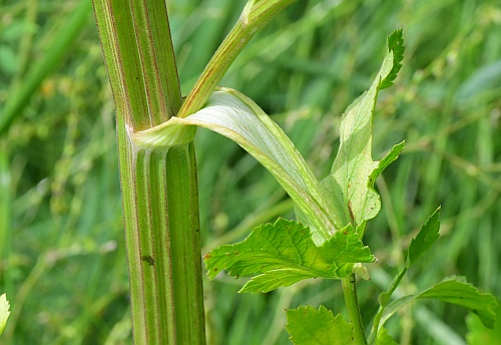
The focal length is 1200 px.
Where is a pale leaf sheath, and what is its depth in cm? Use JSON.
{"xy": [258, 144], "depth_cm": 22.9}
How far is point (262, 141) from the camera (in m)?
0.232
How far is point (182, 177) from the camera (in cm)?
24.0
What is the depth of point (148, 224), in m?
0.238
